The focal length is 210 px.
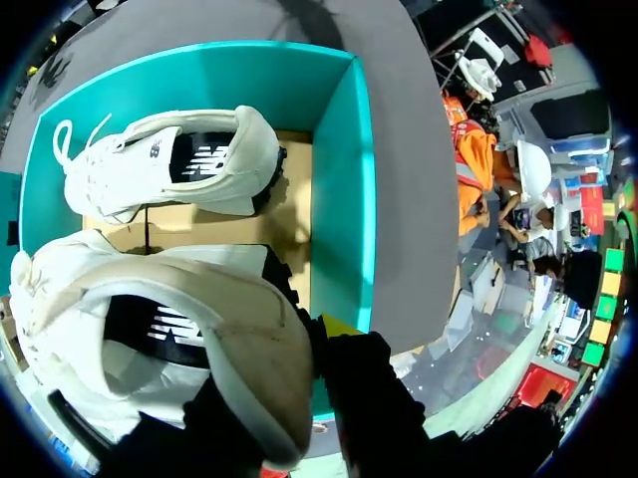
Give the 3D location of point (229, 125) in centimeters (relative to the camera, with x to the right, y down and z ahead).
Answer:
(-7.2, -9.8, 15.6)

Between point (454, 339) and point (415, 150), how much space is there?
6.088 ft

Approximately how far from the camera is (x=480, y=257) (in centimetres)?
142.8

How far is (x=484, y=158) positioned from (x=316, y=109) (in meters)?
0.743

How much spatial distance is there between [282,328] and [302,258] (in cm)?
17.8

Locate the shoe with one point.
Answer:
(169, 329)

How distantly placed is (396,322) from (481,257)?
1.795m

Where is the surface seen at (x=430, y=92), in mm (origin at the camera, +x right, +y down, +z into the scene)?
(241, -298, 302)

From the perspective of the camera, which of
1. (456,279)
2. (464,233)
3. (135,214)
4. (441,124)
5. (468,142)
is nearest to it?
(135,214)

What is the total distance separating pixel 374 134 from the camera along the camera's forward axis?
273 mm

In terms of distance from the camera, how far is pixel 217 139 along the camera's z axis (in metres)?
0.178

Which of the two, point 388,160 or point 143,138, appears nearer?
point 143,138

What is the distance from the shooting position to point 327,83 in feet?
0.490

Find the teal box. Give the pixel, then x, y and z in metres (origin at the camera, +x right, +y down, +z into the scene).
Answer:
[341, 189], at (0.023, -0.038, 0.160)

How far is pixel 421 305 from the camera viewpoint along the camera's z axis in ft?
1.031

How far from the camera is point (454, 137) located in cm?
65.8

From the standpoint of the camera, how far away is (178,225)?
0.711 feet

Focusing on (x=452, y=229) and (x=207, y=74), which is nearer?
(x=207, y=74)

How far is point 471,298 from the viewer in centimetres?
139.1
